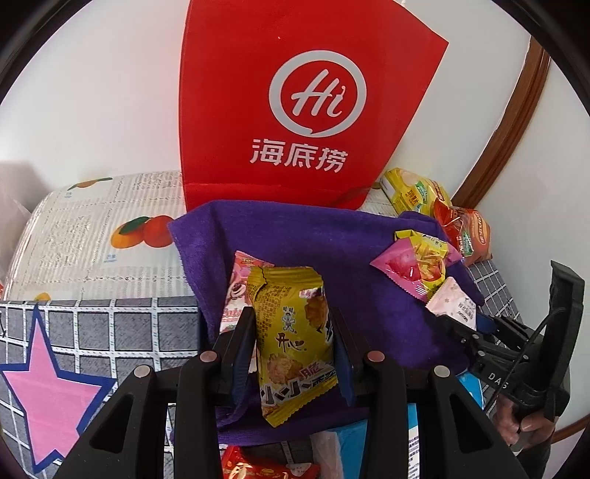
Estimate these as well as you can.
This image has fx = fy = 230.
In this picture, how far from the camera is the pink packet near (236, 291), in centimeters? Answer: 17.0 cm
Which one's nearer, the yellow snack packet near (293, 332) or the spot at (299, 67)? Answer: the yellow snack packet near (293, 332)
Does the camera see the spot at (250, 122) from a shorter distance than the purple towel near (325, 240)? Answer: yes
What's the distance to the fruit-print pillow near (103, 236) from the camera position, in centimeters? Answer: 19.2 cm
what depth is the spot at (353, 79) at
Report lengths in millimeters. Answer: 139 mm
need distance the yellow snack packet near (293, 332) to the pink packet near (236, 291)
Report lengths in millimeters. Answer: 86 mm
